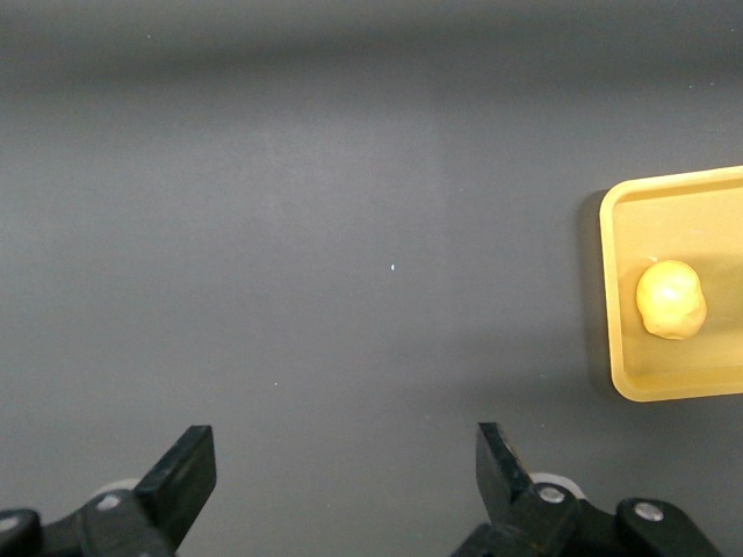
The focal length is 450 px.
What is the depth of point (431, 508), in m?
0.60
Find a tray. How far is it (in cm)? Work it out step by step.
Location: (685, 217)
Opposite edges: (670, 175), (685, 397)
Size in pixels = √((685 − 670)² + (397 − 175)²) = 223 px
Actual size ≈ 26.2 cm
Depth = focal length × actual size ÷ size in pixels = 450 × 26.2 ÷ 223 = 52.9 cm
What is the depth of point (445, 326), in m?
0.57
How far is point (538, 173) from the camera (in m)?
0.55
